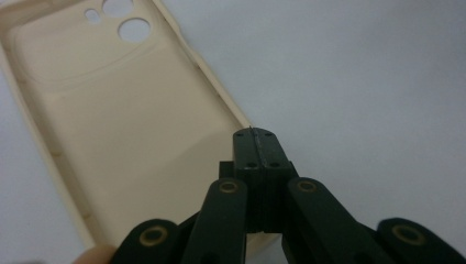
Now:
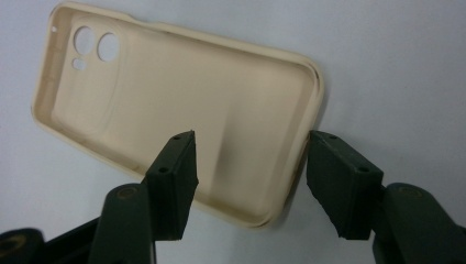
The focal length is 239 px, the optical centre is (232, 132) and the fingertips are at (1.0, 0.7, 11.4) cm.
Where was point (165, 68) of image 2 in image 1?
[171, 89]
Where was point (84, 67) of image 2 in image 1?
[94, 23]
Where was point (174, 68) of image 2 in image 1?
[179, 95]
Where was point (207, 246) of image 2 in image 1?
out of view
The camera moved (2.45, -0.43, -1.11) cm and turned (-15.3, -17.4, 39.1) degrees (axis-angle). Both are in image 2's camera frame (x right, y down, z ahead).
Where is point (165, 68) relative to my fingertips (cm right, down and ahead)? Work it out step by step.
In image 1: (171, 89)
Lens distortion: small
Corrected for the turn = (171, 89) rotated by (15.3, 17.4, -39.1) degrees = (203, 53)
Parallax in x = 203 - 165 = 38 px
Pixels from centre = 203 - 232 = -29 px
Depth = (focal length * move right - pixels from centre * move ahead) / parallax = (239 * 2.45 - (-29) * (-1.11)) / 38 = (585.55 - 32.19) / 38 = 553.36 / 38 = 14.6 cm
Right of the camera = (x - centre x) * depth / focal length = (165 - 232) * 14.6 / 239 = -4.1 cm
Down from the camera = (y - centre y) * depth / focal length = (68 - 132) * 14.6 / 239 = -3.9 cm
Offset = (right, down, depth) - fingertips = (-4.1, -3.9, 14.6) - (1.0, 0.7, 11.4) = (-5.1, -4.6, 3.2) cm
Would the fingertips close on that exact spot? no
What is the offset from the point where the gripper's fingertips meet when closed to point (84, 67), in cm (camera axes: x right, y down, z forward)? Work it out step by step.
In image 1: (94, 23)
Lens distortion: small
Corrected for the turn = (94, 23) rotated by (15.3, 17.4, -39.1) degrees = (112, 54)
Parallax in x = 112 - 84 = 28 px
Pixels from centre = 112 - 232 = -120 px
Depth = (focal length * move right - pixels from centre * move ahead) / parallax = (239 * 2.45 - (-120) * (-1.11)) / 28 = (585.55 - 133.2) / 28 = 452.35 / 28 = 16.2 cm
Right of the camera: about -10.2 cm
Down from the camera: about -4.4 cm
Offset = (right, down, depth) - fingertips = (-10.2, -4.4, 16.2) - (1.0, 0.7, 11.4) = (-11.2, -5.1, 4.8) cm
Would the fingertips close on that exact spot? no
